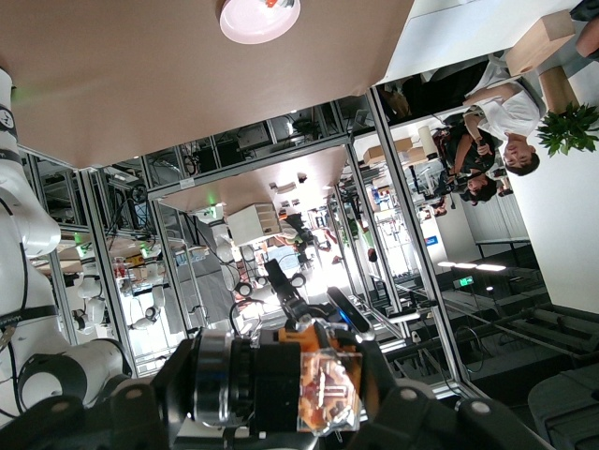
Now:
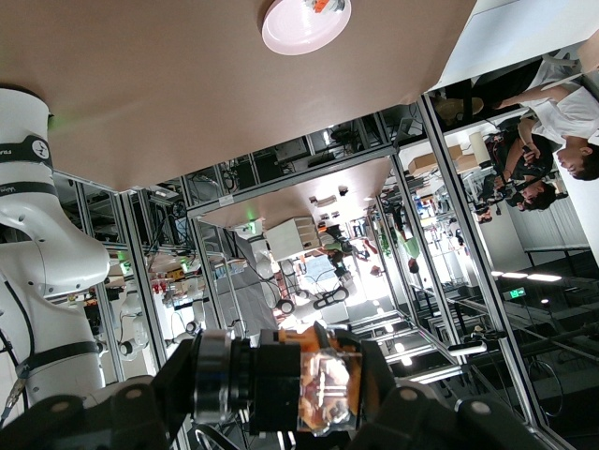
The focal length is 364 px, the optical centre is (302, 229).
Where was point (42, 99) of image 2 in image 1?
[6, 71]
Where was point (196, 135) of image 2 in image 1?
[157, 115]
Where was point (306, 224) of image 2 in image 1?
[267, 210]
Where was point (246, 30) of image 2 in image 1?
[205, 18]
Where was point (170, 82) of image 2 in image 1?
[133, 63]
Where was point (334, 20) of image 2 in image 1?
[285, 14]
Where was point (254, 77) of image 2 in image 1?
[213, 62]
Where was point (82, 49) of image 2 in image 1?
[48, 25]
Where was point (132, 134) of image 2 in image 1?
[94, 111]
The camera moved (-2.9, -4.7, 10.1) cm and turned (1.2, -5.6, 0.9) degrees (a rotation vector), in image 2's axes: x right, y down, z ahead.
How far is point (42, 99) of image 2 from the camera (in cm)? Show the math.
In image 1: (6, 71)
Lens distortion: small
Corrected for the turn = (6, 71) rotated by (-1.2, 5.6, -0.9) degrees = (61, 95)
Disparity in x = 61 − 42 = 19 px
Pixels from centre = 61 − 302 = -241 px
Depth = (focal length × move right − pixels from centre × move ahead) / disparity = (364 × (-2.9) − (-241) × 10.1) / 19 = (-1055.6 − (-2434.1)) / 19 = 1378.5 / 19 = 72.6 cm
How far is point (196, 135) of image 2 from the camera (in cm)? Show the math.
In image 1: (157, 115)
Lens distortion: small
Corrected for the turn = (157, 115) rotated by (-1.2, 5.6, -0.9) degrees = (196, 129)
Disparity in y = 129 − 135 = -6 px, too small to triangulate
Depth by eye ≈ 108.2 cm
